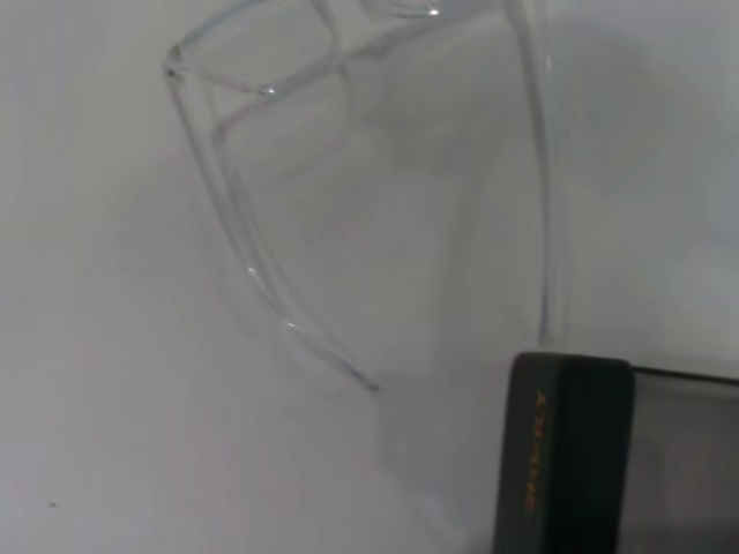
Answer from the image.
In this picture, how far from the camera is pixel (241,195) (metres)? Around 0.315 metres.
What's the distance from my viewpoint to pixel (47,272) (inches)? Around 14.4 inches.
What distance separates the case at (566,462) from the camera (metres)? Around 0.180 metres.
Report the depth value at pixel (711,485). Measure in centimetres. Around 21.6 centimetres.
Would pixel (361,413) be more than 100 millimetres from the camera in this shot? Yes.
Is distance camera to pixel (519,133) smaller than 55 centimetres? Yes.
